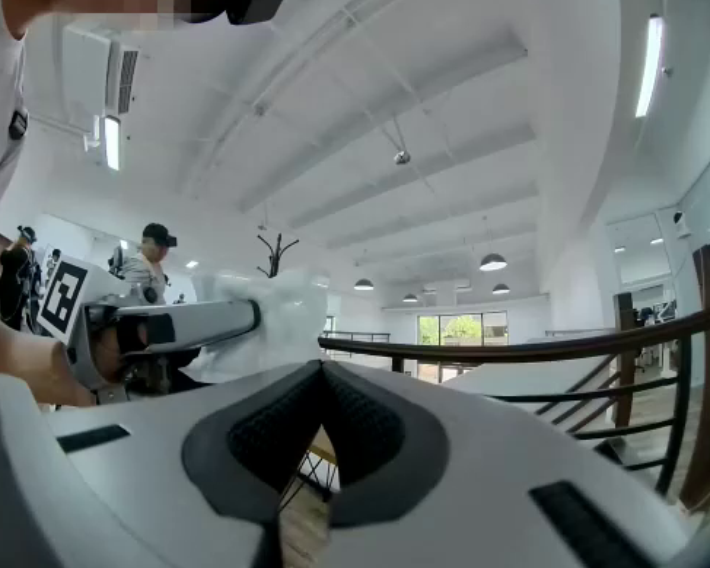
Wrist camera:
Operator: Estimate the distance between the camera and the surface at 254,77. (Unit: m) Round it. Digits only.
Robot: 1.9
Operator: I'm wondering how far the surface at 254,77 is from the surface at 387,109. (Unit: m) Round it. Digits only.
Robot: 1.9
Operator: Depth to the surface at 465,191, please. (Unit: m) Round it. Digits only.
Robot: 4.6
